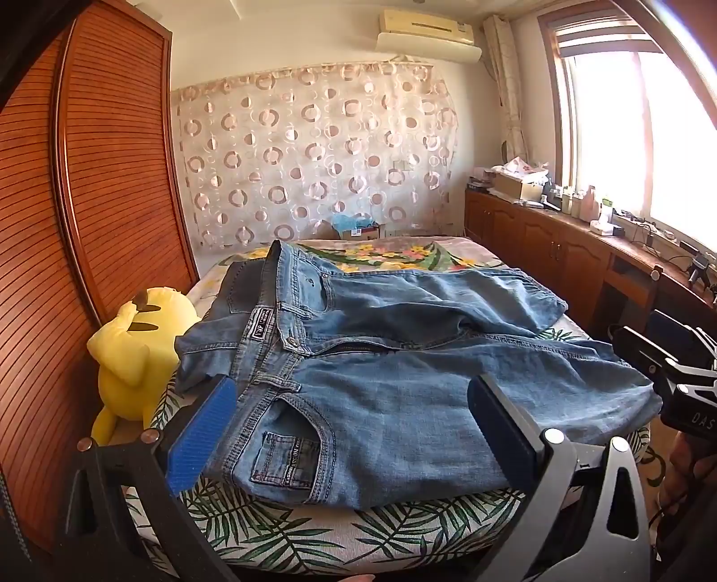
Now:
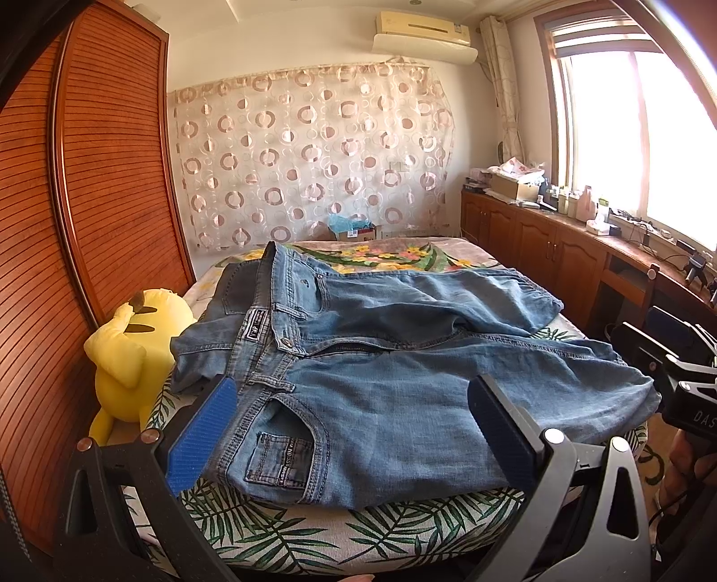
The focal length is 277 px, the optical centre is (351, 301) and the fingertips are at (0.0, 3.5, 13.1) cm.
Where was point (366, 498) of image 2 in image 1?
[373, 499]
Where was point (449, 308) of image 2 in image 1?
[455, 308]
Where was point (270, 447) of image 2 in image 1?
[276, 447]
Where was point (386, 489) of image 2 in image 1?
[392, 490]
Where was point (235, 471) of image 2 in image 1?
[240, 471]
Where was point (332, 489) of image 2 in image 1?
[338, 489]
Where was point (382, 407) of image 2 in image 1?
[389, 407]
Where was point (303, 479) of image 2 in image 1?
[309, 480]
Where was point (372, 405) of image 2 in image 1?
[379, 405]
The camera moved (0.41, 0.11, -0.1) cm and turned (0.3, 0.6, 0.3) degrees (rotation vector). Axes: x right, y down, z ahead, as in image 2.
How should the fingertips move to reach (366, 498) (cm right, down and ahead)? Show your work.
Match in image 1: (373, 499)
Lens distortion: too large to triangulate
Estimated depth ≈ 18.2 cm
Right of the camera ≈ 1.2 cm
Down from the camera ≈ 16.0 cm
From the fingertips = (right, down, depth) − fingertips = (1.2, 16.0, 18.2) − (0.0, 3.5, 13.1) = (1.2, 12.5, 5.1) cm
If I closed now, would that point be between the fingertips? no
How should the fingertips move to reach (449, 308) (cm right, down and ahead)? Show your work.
Match in image 1: (455, 308)
Lens distortion: small
With the camera's turn undone = (455, 308) rotated by (-0.3, -0.6, -0.3) degrees = (452, 309)
Shift in x = 452 − 449 = 3 px, too small to triangulate
Estimated depth ≈ 35.4 cm
Right of the camera ≈ 13.1 cm
Down from the camera ≈ 0.9 cm
From the fingertips = (right, down, depth) − fingertips = (13.1, 0.9, 35.4) − (0.0, 3.5, 13.1) = (13.1, -2.6, 22.3) cm
If I closed now, would that point be between the fingertips? no
